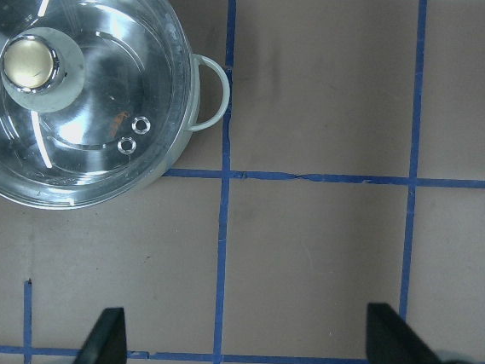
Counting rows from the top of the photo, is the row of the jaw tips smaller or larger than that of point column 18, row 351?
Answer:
The row number is smaller for the jaw tips.
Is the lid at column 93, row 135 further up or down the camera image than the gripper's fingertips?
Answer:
The lid at column 93, row 135 is further up in the camera image.
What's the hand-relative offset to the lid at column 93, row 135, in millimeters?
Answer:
Move 134 millimetres left, 66 millimetres up and 246 millimetres forward.
